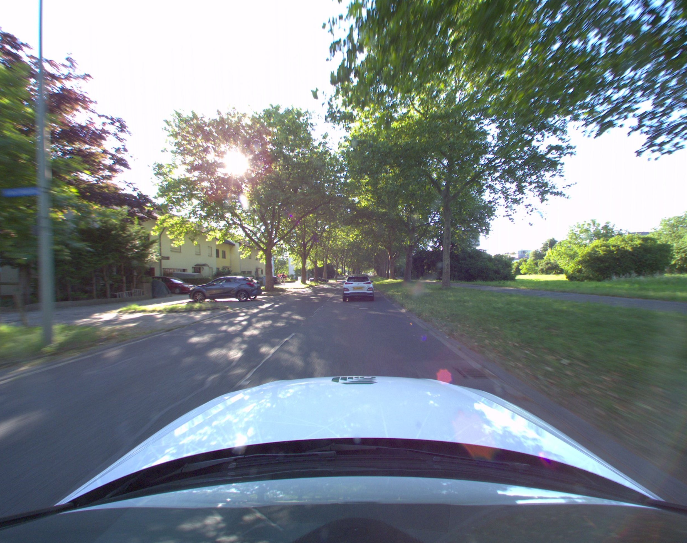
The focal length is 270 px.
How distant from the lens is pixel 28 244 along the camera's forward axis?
5992 mm

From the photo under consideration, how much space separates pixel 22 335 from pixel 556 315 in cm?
1239

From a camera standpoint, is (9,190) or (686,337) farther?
(9,190)

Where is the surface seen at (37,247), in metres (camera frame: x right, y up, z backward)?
(-6.67, 0.51, -6.07)

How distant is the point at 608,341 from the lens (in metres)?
4.54

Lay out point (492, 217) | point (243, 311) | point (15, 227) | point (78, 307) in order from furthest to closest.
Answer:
point (492, 217)
point (78, 307)
point (243, 311)
point (15, 227)

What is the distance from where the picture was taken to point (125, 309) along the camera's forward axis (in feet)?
40.4

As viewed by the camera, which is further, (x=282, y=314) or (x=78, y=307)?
(x=78, y=307)

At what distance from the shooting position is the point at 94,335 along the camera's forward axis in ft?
21.4

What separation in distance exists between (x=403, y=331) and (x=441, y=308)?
2.89 metres

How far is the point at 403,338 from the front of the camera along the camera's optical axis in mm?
6373

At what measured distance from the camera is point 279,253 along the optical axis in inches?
1190

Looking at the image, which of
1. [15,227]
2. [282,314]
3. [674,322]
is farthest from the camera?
[282,314]

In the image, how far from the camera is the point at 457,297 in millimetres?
12272

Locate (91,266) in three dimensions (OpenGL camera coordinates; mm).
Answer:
(-13286, 255, -14600)

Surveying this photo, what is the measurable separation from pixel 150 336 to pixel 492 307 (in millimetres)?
10055

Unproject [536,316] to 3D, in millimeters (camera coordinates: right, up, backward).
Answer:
(5005, -1157, -6856)

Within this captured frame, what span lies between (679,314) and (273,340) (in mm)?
9620

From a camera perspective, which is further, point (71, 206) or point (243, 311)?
point (243, 311)

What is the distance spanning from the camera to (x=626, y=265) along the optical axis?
3196 cm

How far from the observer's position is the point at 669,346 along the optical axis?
13.0 ft

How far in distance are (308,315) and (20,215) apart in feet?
25.6

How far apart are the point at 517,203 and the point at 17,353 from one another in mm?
20642
